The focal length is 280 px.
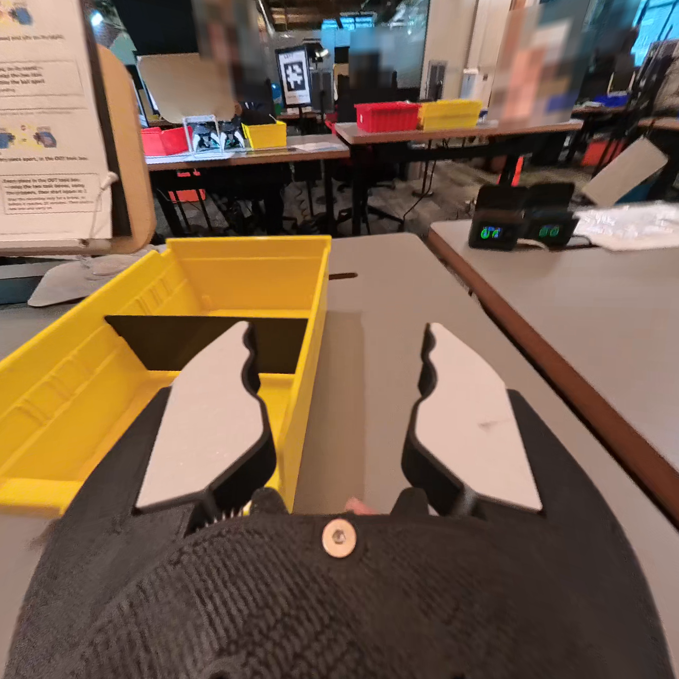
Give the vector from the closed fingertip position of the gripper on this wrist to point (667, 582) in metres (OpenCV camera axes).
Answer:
(0.201, 0.157, 0.030)

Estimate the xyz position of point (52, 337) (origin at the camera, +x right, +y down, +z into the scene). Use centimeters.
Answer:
(-22.7, -0.2, 22.6)

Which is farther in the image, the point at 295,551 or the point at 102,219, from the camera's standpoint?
the point at 102,219

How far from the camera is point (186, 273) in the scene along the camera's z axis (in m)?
0.38

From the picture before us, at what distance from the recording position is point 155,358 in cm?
30.2

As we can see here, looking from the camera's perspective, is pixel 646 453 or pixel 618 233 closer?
pixel 646 453

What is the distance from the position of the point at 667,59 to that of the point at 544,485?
155.14 inches

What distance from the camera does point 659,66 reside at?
2.24 metres

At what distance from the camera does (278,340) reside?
0.28 metres

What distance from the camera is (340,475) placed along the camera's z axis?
0.23 meters

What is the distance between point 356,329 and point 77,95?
1.435 feet

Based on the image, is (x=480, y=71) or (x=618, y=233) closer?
(x=618, y=233)

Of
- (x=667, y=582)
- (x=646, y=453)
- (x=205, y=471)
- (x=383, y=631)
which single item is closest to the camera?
(x=383, y=631)

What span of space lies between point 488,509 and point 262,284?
373mm

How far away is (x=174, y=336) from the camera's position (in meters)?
0.28

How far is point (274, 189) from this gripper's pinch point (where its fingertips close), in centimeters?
203.7

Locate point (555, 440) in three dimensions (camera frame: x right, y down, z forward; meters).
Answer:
(0.055, 0.026, 0.072)

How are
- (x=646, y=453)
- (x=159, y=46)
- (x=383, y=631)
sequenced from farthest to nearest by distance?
(x=159, y=46), (x=646, y=453), (x=383, y=631)

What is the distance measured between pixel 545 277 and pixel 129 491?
1.720ft

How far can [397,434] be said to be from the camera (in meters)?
0.26

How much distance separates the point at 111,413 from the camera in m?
0.27

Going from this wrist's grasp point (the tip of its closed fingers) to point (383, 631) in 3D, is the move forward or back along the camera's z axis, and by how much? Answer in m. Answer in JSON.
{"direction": "back", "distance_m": 0.104}

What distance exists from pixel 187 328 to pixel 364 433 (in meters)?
0.19

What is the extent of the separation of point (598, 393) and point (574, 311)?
13.8 centimetres

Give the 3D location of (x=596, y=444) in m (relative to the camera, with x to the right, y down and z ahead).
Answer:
(0.219, 0.089, 0.243)

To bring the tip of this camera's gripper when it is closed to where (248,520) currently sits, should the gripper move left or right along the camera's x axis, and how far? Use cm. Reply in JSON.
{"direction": "left", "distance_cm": 1.7}

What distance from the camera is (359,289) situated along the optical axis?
1.479 ft
